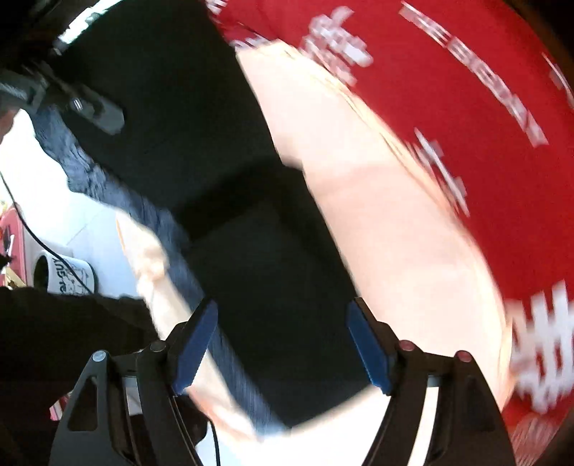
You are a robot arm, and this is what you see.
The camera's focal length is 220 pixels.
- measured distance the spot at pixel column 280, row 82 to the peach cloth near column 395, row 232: 38.6 centimetres
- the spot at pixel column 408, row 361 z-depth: 6.2 centimetres
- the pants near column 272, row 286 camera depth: 22.0 centimetres
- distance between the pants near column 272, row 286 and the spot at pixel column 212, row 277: 6.1 centimetres
